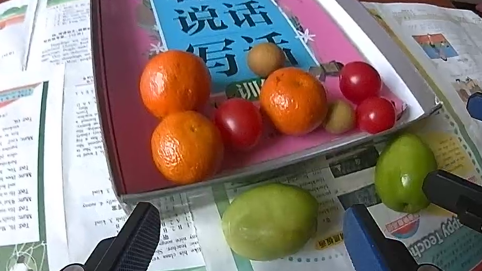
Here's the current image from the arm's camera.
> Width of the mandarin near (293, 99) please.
about 1.5 inches
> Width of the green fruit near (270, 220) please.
about 1.9 inches
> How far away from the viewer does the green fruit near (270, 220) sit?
about 5.7 inches
